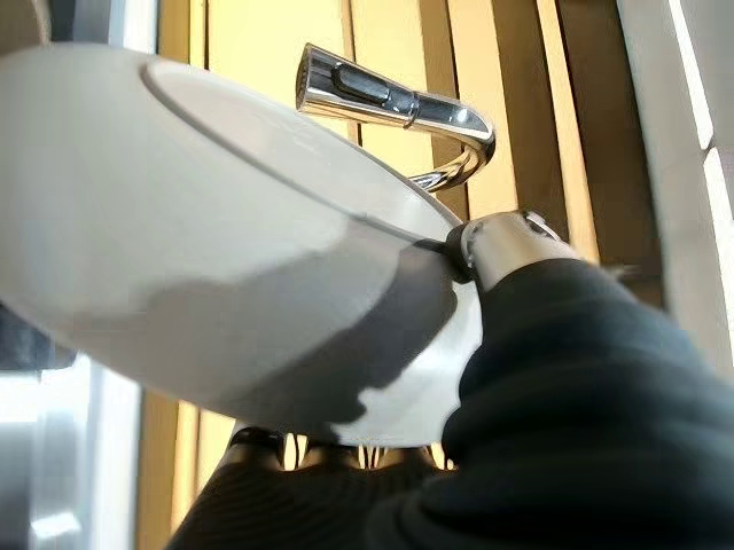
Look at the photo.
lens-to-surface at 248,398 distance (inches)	3
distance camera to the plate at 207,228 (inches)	3
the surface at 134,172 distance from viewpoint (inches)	3
